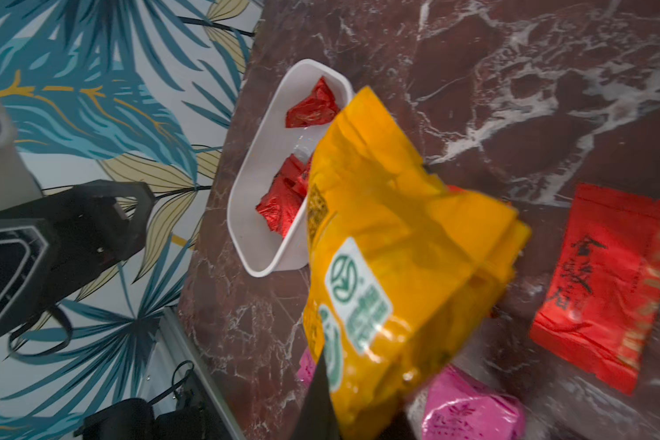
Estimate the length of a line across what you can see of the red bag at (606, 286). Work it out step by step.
True size ≈ 10.7 cm
Edges: (580, 367), (637, 195)
Apparent size = √((637 - 580)² + (367 - 195)²) = 181 px
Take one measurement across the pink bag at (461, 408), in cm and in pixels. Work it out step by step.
True size ≈ 5.8 cm
Edges: (425, 408), (522, 408)
Apparent size = 522 - 425 = 97 px
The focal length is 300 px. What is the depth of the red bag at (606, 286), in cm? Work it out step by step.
Distance from the camera = focal length · true size / apparent size = 300 · 10.7 / 181 = 17.7 cm
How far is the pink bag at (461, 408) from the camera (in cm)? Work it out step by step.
Distance from the camera = focal length · true size / apparent size = 300 · 5.8 / 97 = 17.9 cm
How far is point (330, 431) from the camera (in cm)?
6.0
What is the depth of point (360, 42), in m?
0.414
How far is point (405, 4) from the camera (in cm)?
37.0
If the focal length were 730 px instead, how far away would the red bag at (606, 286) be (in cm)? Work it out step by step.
Distance from the camera = focal length · true size / apparent size = 730 · 10.7 / 181 = 43.2 cm
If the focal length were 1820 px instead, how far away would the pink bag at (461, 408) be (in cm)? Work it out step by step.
Distance from the camera = focal length · true size / apparent size = 1820 · 5.8 / 97 = 108.8 cm
